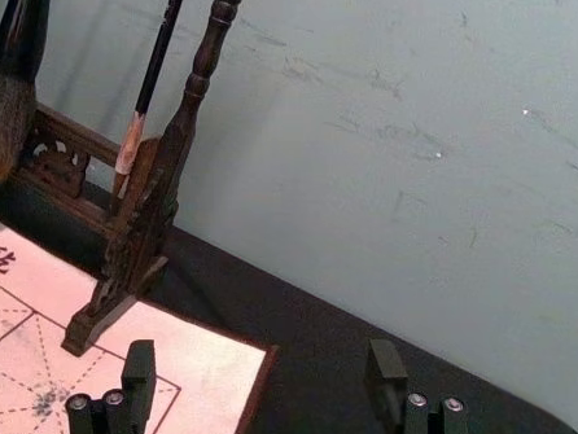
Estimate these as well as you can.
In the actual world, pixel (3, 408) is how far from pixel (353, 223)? 27.0 centimeters
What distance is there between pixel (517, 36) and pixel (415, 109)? 7.8 centimeters
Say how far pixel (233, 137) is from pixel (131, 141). 14.1 centimeters
